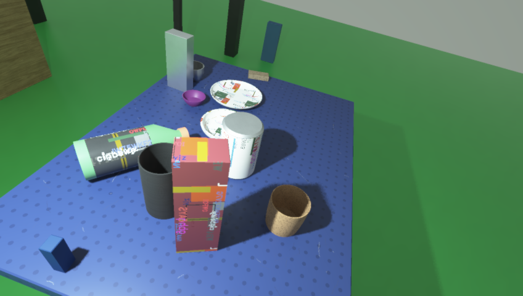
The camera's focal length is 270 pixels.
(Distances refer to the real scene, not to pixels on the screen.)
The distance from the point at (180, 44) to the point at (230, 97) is 17.7 centimeters.
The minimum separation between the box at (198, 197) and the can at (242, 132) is 10.6 centimeters.
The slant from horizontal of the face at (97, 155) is 43°.
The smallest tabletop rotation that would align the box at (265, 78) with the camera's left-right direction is 1°.
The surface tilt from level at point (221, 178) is 90°.
